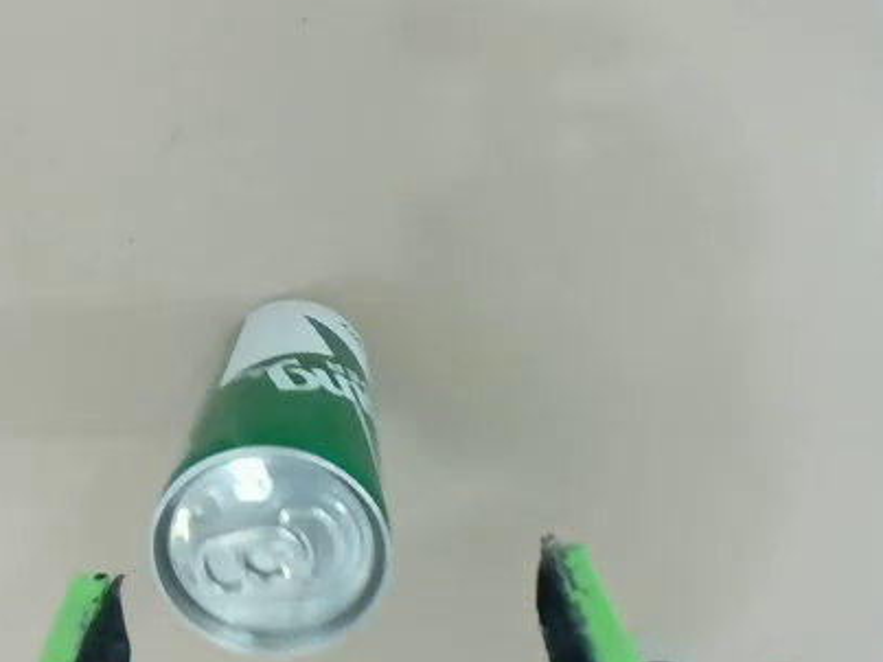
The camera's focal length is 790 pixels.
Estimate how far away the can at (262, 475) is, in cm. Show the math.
Real size ≈ 4.4 cm
Edge pixels: (174, 475), (380, 475)
Apparent size = 380 - 174 = 206 px
Depth = focal length * real size / apparent size = 790 * 4.4 / 206 = 16.9 cm
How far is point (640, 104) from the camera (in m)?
0.262
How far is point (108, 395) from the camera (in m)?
0.292
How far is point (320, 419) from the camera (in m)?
0.177
